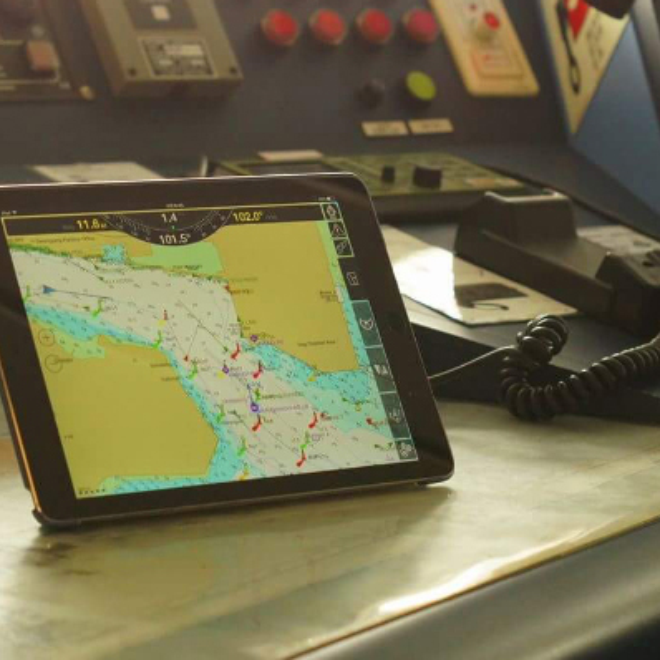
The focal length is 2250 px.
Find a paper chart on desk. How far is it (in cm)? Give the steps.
Location: (461, 286)
Endpoints: (388, 254), (574, 312)
Size in pixels = sqrt((574 - 388)^2 + (312 - 254)^2) = 195 px
Actual size ≈ 13.1 cm
Distance = focal length * actual size / size in pixels = 2250 * 13.1 / 195 = 151.2 cm
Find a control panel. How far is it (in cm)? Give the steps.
Location: (400, 181)
Endpoints: (221, 165), (529, 191)
Size in pixels = sqrt((529 - 221)^2 + (191 - 165)^2) = 309 px
Actual size ≈ 24.2 cm
Distance = focal length * actual size / size in pixels = 2250 * 24.2 / 309 = 176.2 cm
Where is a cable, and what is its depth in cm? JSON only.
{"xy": [587, 378], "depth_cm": 135.4}
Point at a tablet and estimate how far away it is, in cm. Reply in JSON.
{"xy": [199, 344], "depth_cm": 118.7}
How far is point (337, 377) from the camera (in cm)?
121.1
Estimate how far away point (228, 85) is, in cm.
183.1
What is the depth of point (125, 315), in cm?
117.7
